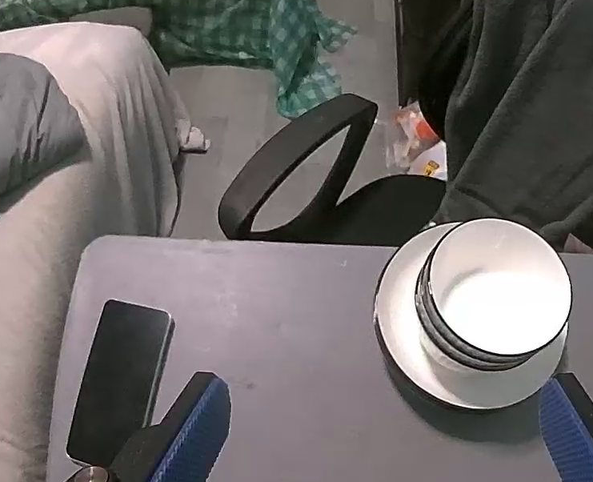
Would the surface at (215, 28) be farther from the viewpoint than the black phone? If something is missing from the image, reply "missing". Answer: yes
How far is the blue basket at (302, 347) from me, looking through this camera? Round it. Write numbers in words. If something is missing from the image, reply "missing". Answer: missing
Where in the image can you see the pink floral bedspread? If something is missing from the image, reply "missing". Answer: missing
